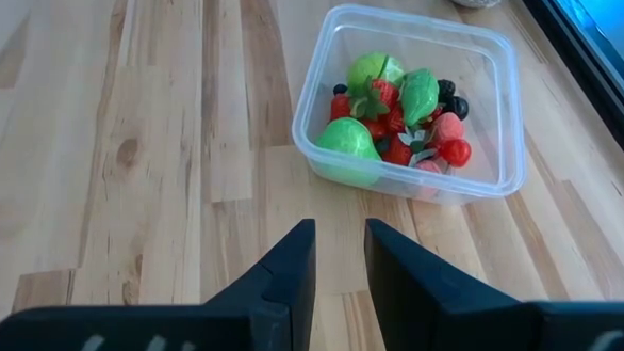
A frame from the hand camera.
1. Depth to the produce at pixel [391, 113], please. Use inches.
11.8 inches or so.
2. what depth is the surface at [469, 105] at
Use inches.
Estimated at 13.9 inches.
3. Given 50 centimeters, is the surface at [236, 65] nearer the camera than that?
yes
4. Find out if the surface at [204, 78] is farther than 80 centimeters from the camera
no
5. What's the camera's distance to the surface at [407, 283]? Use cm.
I'd say 7.1 centimeters.
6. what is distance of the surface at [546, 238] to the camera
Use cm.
I'd estimate 29.4 centimeters.
